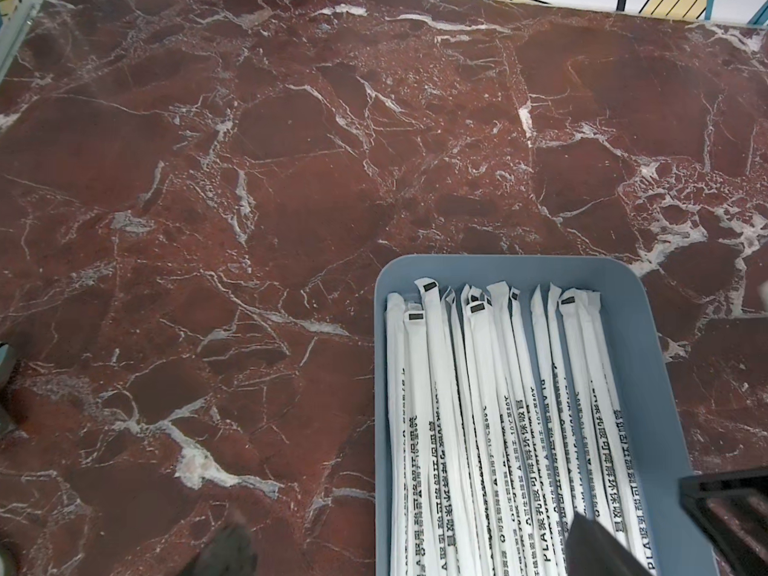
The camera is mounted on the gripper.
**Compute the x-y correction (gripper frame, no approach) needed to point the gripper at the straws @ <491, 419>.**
right: 5.3 centimeters, then down: 9.4 centimeters

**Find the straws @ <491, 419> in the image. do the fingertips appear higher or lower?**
lower

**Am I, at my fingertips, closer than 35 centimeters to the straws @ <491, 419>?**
yes

